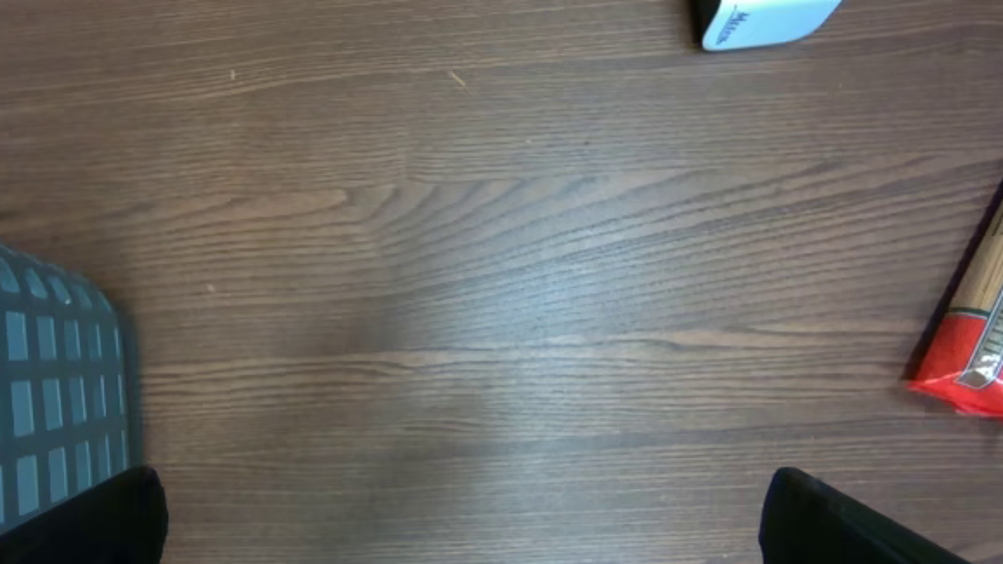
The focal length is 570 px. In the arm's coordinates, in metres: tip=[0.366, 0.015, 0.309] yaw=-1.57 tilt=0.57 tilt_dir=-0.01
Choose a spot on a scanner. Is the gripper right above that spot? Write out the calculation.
Scanner: pixel (766, 13)
Going straight down, the gripper lands at: (450, 395)
Error right in the picture ≈ 0.215 m
Error up in the picture ≈ 0.266 m
Picture right, in the arm's axes = (cos(yaw), sin(yaw)) = (cos(-1.57), sin(-1.57)) = (0.001, -1.000)
Picture up, in the arm's axes = (-sin(yaw), cos(yaw)) = (1.000, 0.001)
Move = error right · picture right + error up · picture up = 0.215 · (0.001, -1.000) + 0.266 · (1.000, 0.001) = (0.266, -0.215) m
Goal = tip + move = (0.366, 0.015) + (0.266, -0.215) = (0.632, -0.200) m
Length of the move = √(0.266² + (-0.215)²) = 0.342 m
Lined up (within 0.02 m)? 0.342 ≥ 0.02, so no
